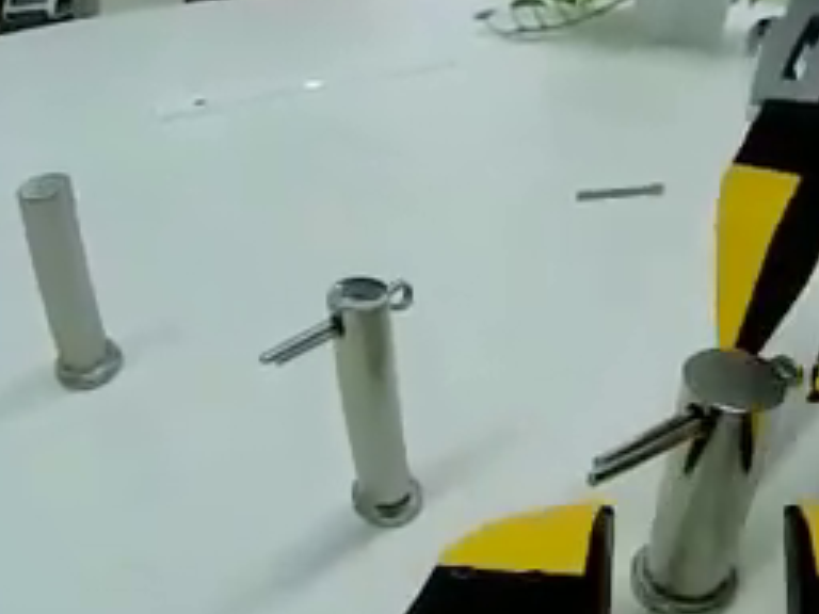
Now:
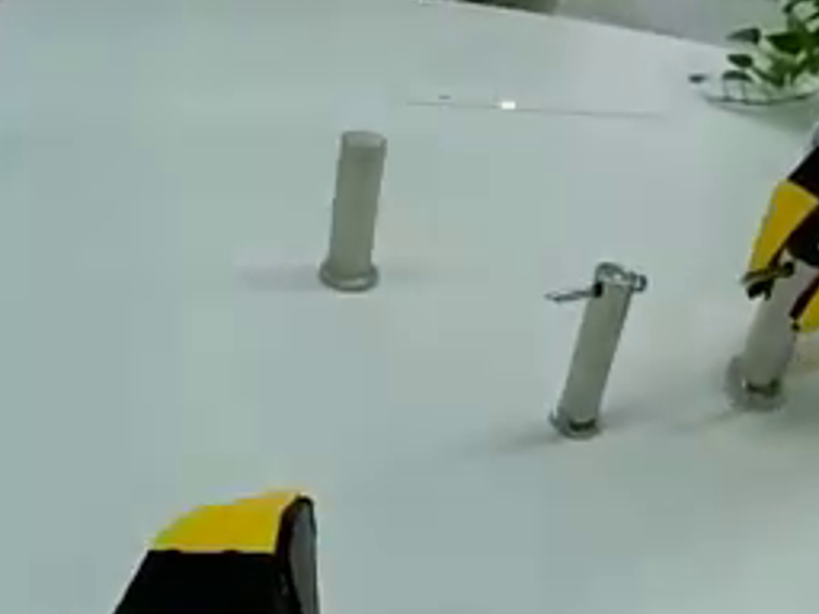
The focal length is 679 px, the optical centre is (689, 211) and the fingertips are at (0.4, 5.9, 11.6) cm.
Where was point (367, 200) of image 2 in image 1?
[71, 262]
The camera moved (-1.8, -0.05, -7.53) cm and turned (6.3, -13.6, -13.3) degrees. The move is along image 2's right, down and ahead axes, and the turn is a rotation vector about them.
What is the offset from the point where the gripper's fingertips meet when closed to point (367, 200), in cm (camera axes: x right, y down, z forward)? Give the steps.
In image 1: (71, 262)
Lens distortion: too large to triangulate
Depth by eye ≈ 25.2 cm
Right of the camera ≈ -13.0 cm
Down from the camera ≈ -0.5 cm
Offset = (right, down, depth) - fingertips = (-13.0, -0.5, 25.2) - (0.4, 5.9, 11.6) = (-13.4, -6.4, 13.6) cm
Between the fingers? no
